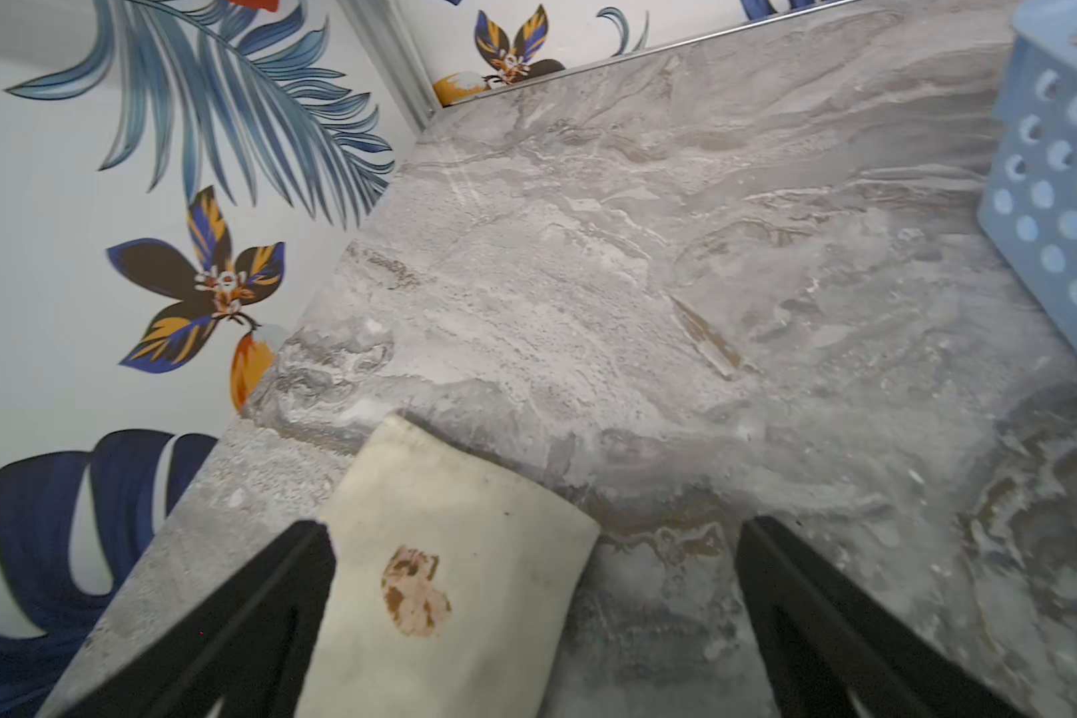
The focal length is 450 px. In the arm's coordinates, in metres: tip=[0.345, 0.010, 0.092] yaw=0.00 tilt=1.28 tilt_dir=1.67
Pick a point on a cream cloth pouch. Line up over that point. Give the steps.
Cream cloth pouch: pixel (451, 583)
Going straight down, the gripper lands at: (613, 633)
Gap right in the image ≈ -0.058 m
Gap up in the image ≈ 0.017 m
Image right, in the arm's axes = (cos(yaw), sin(yaw)) = (cos(0.00), sin(0.00)) = (1.000, 0.000)
Image up, in the arm's axes = (-sin(yaw), cos(yaw)) = (0.000, 1.000)
Move = gap right × image right + gap up × image up = -0.058 × (1.000, 0.000) + 0.017 × (0.000, 1.000) = (-0.058, 0.017) m
Target = tip + move = (0.345, 0.010) + (-0.058, 0.017) = (0.287, 0.027) m
Distance to move = √((-0.058)² + 0.017²) = 0.060 m
Lined up before moving (within 0.02 m)? 0.060 ≥ 0.02, so no
